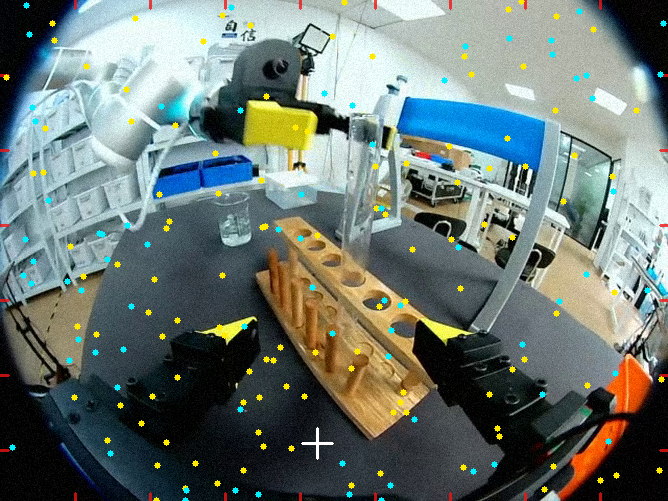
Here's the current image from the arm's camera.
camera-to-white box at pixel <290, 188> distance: 507 mm.
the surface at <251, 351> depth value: 95 mm.
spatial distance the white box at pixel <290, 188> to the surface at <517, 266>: 476 mm.
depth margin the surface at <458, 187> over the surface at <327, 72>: 1264 mm.
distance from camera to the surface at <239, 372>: 78 mm.
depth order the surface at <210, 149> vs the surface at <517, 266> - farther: The surface at <210, 149>.
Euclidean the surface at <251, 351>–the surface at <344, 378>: 107 mm.
